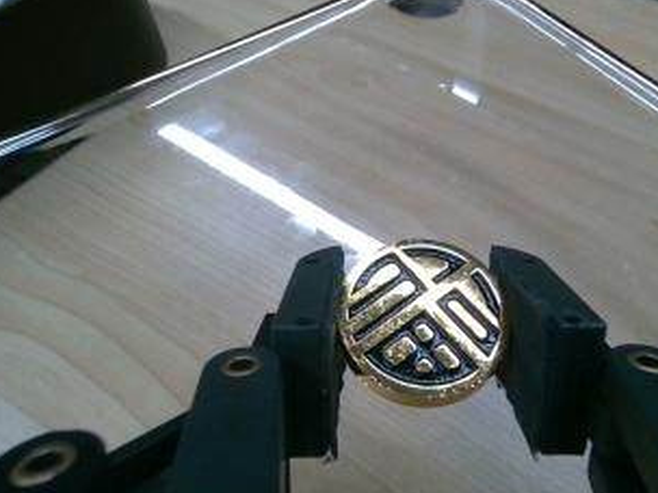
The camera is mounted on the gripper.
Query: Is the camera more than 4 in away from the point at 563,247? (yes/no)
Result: yes
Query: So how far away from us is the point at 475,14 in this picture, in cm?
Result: 28.7 cm
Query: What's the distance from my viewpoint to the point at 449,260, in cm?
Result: 9.3 cm
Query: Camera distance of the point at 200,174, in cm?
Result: 21.9 cm
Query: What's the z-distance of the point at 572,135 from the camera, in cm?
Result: 22.2 cm
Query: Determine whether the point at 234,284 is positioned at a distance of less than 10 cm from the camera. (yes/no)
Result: no
